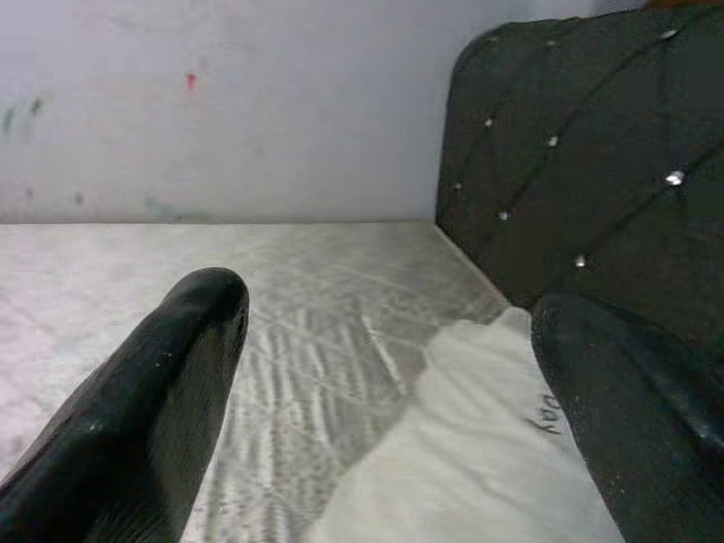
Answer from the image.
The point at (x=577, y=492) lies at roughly 374 mm from the camera.
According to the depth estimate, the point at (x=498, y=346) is 572 mm from the camera.
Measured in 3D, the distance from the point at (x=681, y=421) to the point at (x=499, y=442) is 393 mm.
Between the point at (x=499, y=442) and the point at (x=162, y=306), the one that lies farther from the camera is the point at (x=499, y=442).
